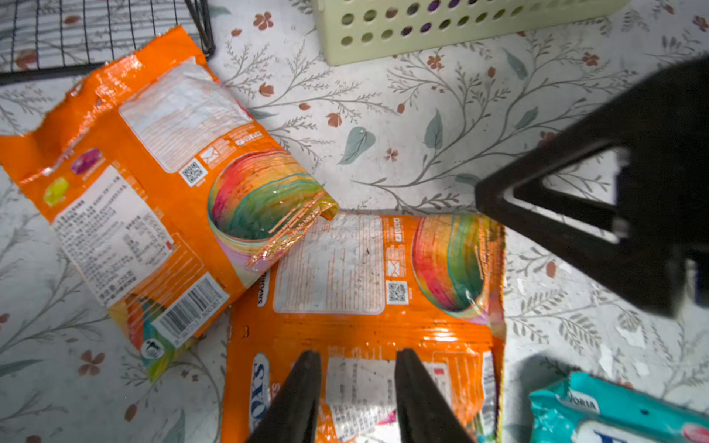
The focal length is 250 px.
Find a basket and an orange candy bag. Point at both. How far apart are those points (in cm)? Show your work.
Basket: pixel (365, 30), depth ≈ 16.8 cm
Orange candy bag: pixel (175, 200), depth ≈ 13.7 cm
Difference in the image plane ≈ 15.3 cm
Depth difference = 16.8 − 13.7 = 3.1 cm
Straight-line distance = √(difference in the image plane² + depth difference²) = √(15.3² + 3.1²) = 15.6 cm
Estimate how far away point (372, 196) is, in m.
0.174
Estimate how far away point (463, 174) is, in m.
0.183
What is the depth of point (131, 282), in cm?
13.3
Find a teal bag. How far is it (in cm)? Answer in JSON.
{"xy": [584, 409], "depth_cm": 14.3}
